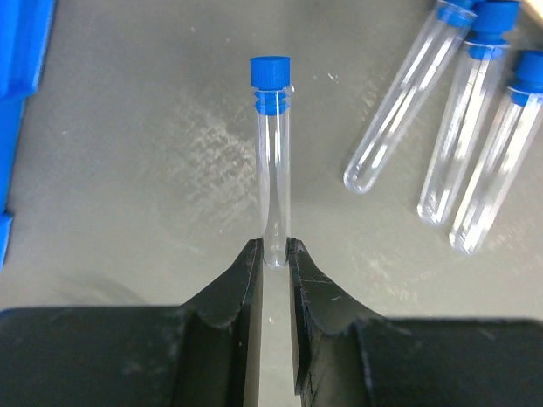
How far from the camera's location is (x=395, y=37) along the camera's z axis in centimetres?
12.3

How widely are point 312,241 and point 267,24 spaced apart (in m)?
0.103

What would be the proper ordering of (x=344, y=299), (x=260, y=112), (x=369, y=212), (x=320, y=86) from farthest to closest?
1. (x=369, y=212)
2. (x=320, y=86)
3. (x=260, y=112)
4. (x=344, y=299)

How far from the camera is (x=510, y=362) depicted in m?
0.031

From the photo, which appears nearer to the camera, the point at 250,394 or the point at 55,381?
the point at 55,381

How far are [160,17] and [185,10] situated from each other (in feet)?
0.034

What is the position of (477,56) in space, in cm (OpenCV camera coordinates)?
(7.1, -5.1, 11.6)

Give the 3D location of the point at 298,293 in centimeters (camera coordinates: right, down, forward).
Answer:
(0.7, 2.3, 8.9)

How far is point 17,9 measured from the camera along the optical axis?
118 mm

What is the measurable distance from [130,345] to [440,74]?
13.7 cm

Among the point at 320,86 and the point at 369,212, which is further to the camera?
the point at 369,212

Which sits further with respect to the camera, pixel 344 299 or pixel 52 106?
pixel 52 106

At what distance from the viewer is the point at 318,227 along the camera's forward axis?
172 millimetres

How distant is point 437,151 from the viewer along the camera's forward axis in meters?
0.143

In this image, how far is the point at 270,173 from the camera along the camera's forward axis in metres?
0.132

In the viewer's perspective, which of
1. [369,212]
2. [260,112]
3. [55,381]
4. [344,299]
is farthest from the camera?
[369,212]

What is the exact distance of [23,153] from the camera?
170mm

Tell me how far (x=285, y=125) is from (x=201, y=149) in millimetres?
50

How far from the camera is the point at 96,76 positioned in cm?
14.4

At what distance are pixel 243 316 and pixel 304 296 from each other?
0.065 ft

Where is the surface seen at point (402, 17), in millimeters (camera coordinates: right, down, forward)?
(46, -66, 119)

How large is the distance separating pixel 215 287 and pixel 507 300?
0.173m

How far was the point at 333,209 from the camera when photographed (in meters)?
0.166
